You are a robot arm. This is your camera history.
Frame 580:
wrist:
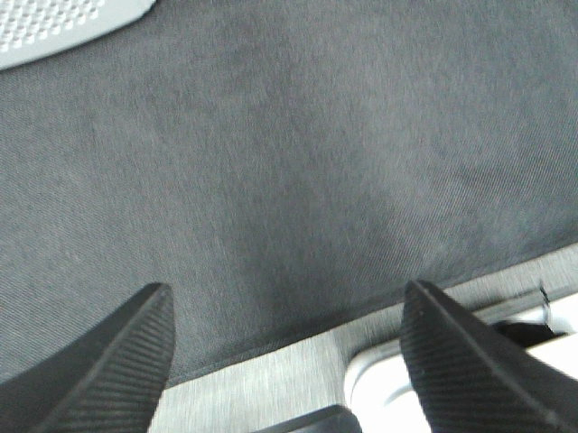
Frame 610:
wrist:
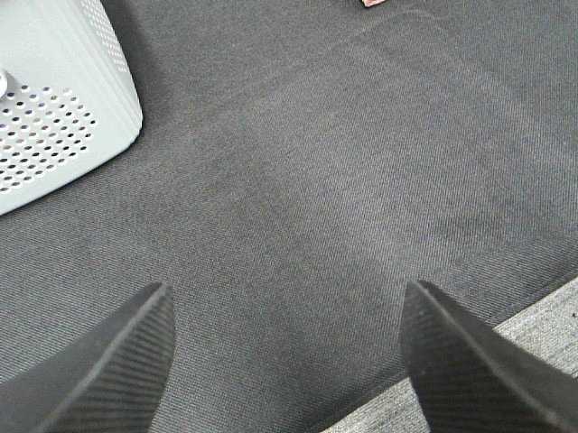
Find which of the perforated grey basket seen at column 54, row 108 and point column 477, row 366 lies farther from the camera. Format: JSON {"answer": "perforated grey basket seen at column 54, row 108"}
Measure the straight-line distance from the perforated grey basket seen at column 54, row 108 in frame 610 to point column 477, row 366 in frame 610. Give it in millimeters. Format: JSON {"answer_mm": 351}
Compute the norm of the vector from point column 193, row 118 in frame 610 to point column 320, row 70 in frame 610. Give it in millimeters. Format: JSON {"answer_mm": 135}
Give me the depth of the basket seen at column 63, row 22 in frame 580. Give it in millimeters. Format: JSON {"answer_mm": 341}
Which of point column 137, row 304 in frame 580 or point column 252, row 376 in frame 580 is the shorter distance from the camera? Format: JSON {"answer": "point column 137, row 304 in frame 580"}
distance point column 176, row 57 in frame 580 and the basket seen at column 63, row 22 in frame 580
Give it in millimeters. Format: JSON {"answer_mm": 84}
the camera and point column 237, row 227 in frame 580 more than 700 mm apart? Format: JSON {"answer": false}
